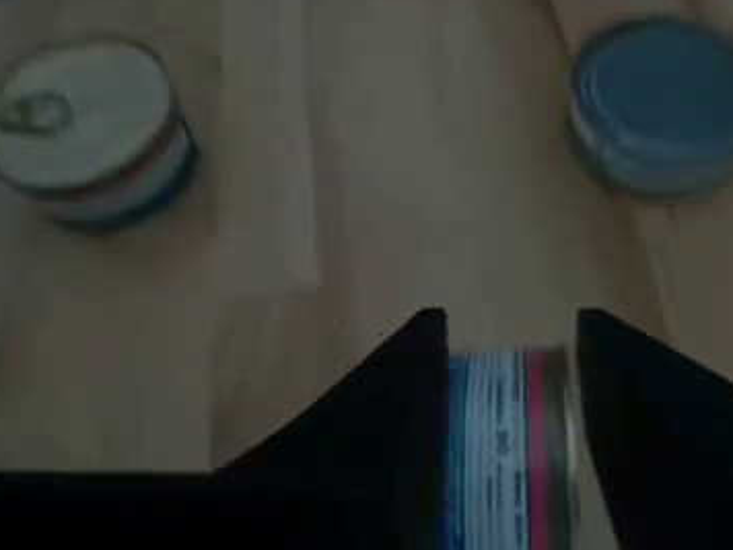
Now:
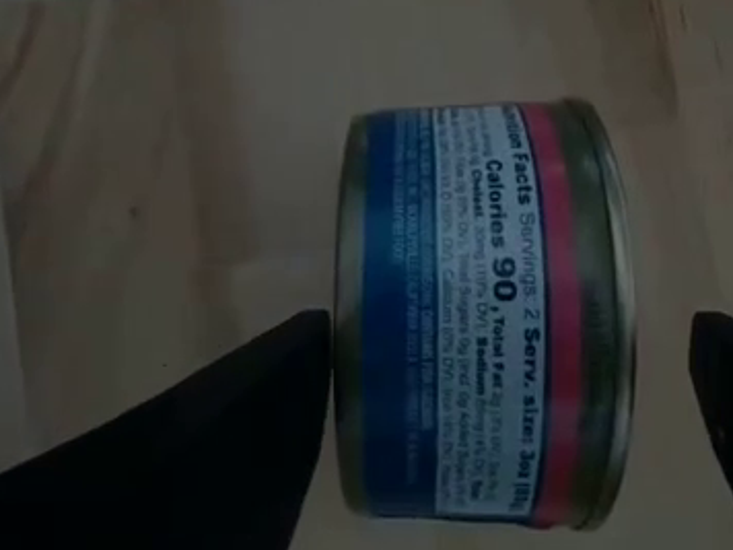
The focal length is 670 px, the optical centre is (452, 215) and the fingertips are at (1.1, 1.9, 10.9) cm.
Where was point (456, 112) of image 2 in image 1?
[483, 350]
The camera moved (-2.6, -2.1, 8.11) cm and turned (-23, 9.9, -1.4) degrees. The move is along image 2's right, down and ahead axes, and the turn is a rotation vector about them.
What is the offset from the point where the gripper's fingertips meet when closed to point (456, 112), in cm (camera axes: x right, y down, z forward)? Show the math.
In image 1: (483, 350)
Lens distortion: small
With the camera's turn undone = (483, 350) rotated by (23, -9.9, 1.4) degrees = (365, 76)
Parallax in x = 365 - 456 = -91 px
Pixels from centre = 365 - 452 = -87 px
Depth = (focal length · move right - pixels from centre · move ahead) / parallax = (670 · (-2.6) - (-87) · 8.11) / (-91) = (-1742 - (-705.57)) / (-91) = -1036.43 / (-91) = 11.4 cm
Right of the camera = (x - centre x) · depth / focal length = (456 - 452) · 11.4 / 670 = 0.1 cm
Down from the camera = (y - centre y) · depth / focal length = (112 - 215) · 11.4 / 670 = -1.8 cm
From the fingertips = (right, down, depth) - fingertips = (0.1, -1.8, 11.4) - (1.1, 1.9, 10.9) = (-1.0, -3.7, 0.5) cm
Would closing now pinch that exact spot? no
